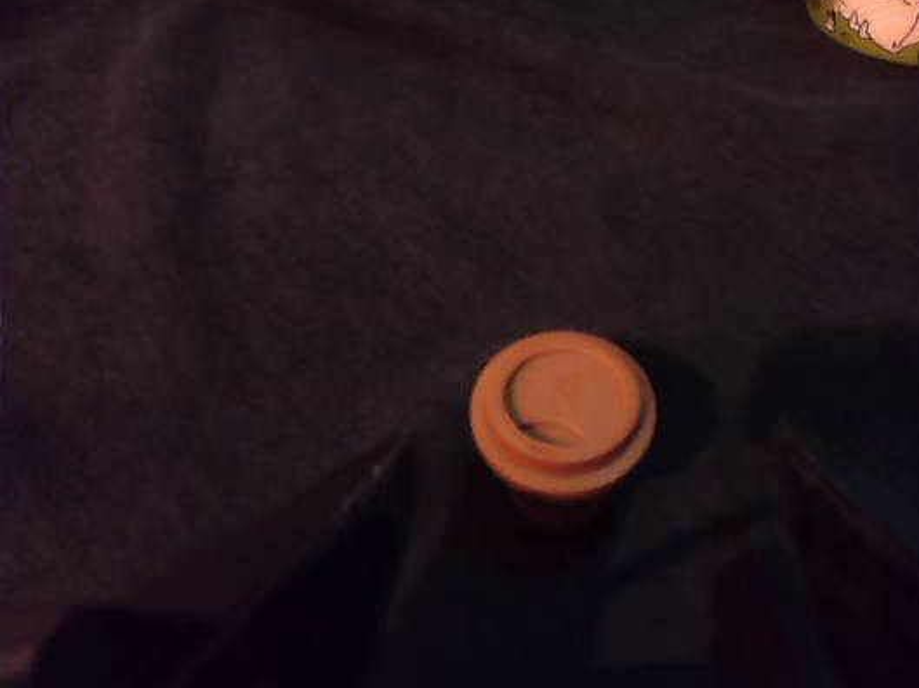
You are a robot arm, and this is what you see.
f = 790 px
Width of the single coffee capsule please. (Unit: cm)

2.9 cm

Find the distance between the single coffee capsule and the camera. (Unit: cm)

12.0 cm

